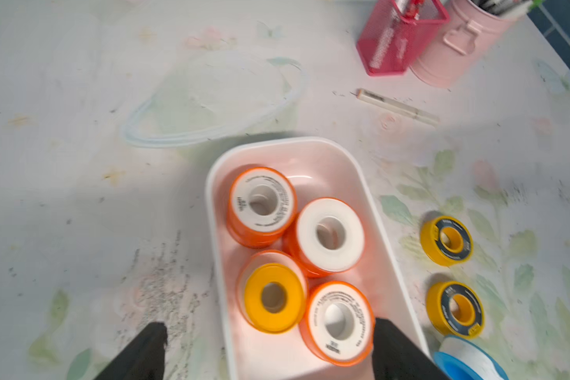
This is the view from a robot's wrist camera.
Seen from the wrist camera, the box seen at [286, 145] is offset from the fingertips by 2.1 cm to the right.
The along-axis distance from the fingertips to the box seen at [286, 145] works out to 20.7 cm.
